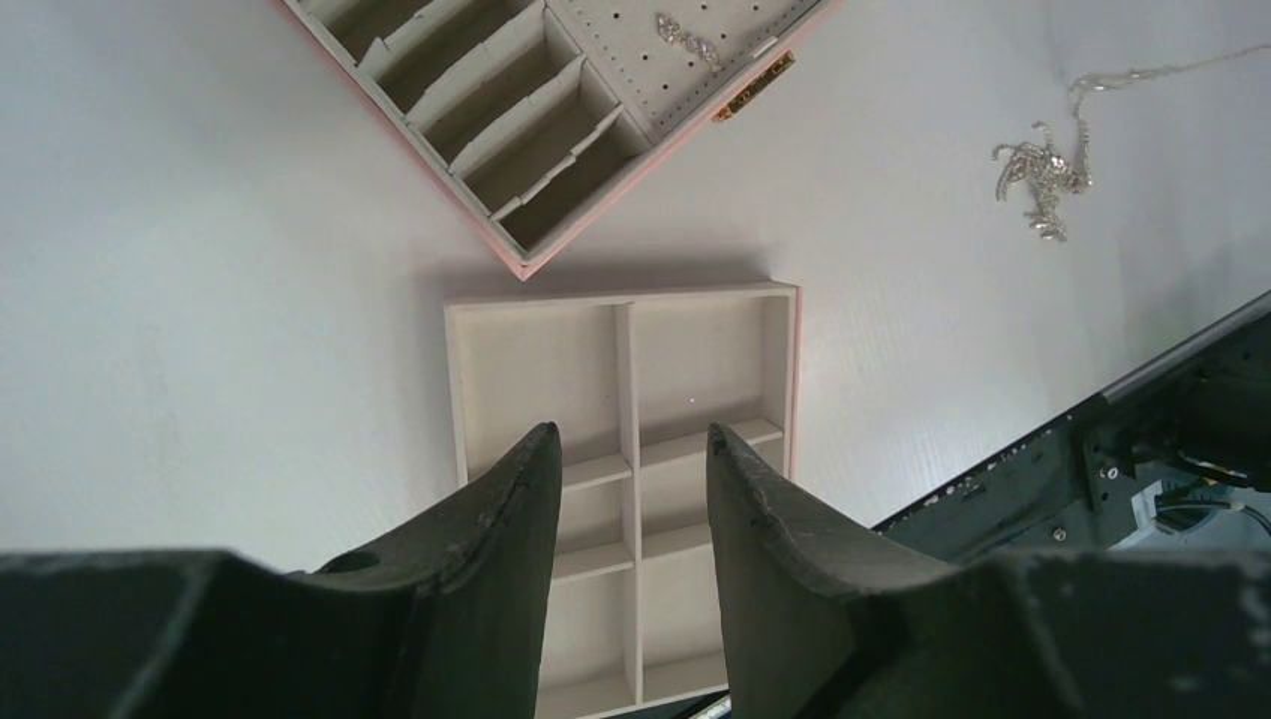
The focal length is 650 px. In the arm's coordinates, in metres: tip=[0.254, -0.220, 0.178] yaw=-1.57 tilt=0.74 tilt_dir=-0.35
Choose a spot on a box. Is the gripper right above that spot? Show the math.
Box: pixel (642, 366)
Where the gripper would land: (531, 336)
Offset right in the image: about 0.055 m
Offset up in the image: about -0.018 m
Image right, in the arm's axes = (cos(yaw), sin(yaw)) = (cos(-1.57), sin(-1.57)) = (0.001, -1.000)
Image up, in the arm's axes = (-sin(yaw), cos(yaw)) = (1.000, 0.001)
Move = offset right * image right + offset up * image up = 0.055 * (0.001, -1.000) + (-0.018) * (1.000, 0.001) = (-0.018, -0.055) m
Goal = tip + move = (0.254, -0.220) + (-0.018, -0.055) = (0.236, -0.275) m
Distance to move = sqrt((-0.018)^2 + (-0.055)^2) = 0.058 m
Lined up (within 0.02 m)? 0.058 >= 0.02, so no
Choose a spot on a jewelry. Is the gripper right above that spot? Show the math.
Jewelry: pixel (1057, 179)
Where the gripper would land: (531, 336)
Offset right in the image: about 0.316 m
Offset up in the image: about 0.079 m
Image right, in the arm's axes = (cos(yaw), sin(yaw)) = (cos(-1.57), sin(-1.57)) = (0.001, -1.000)
Image up, in the arm's axes = (-sin(yaw), cos(yaw)) = (1.000, 0.001)
Move = offset right * image right + offset up * image up = 0.316 * (0.001, -1.000) + 0.079 * (1.000, 0.001) = (0.079, -0.316) m
Goal = tip + move = (0.254, -0.220) + (0.079, -0.316) = (0.333, -0.536) m
Distance to move = sqrt(0.079^2 + (-0.316)^2) = 0.326 m
Lined up (within 0.02 m)? 0.326 >= 0.02, so no
